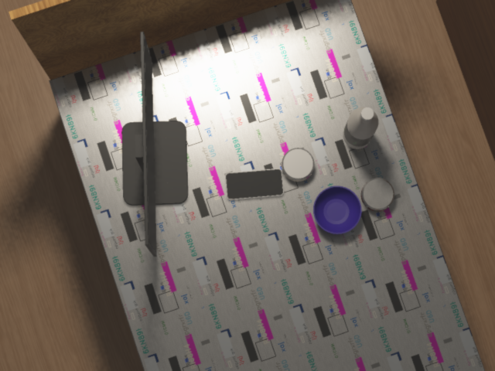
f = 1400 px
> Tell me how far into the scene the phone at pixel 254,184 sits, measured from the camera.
12.0 ft
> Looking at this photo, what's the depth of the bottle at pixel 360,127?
11.3 ft
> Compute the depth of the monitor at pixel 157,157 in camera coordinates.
12.0 ft
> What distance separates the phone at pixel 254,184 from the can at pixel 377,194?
1.1 ft
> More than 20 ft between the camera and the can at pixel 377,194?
nope
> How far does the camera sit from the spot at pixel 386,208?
11.9 ft
